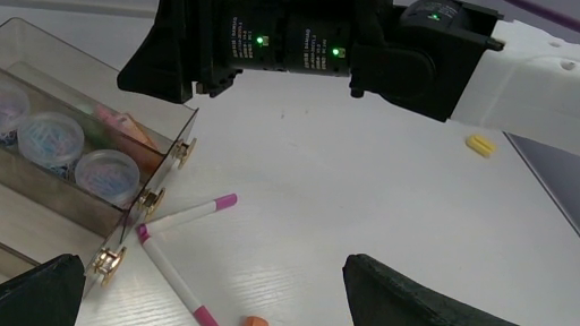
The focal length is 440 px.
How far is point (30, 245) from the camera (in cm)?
40.9
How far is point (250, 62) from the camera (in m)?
0.33
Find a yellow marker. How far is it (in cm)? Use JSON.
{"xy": [477, 143], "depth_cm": 73.4}
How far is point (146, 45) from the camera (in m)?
0.35
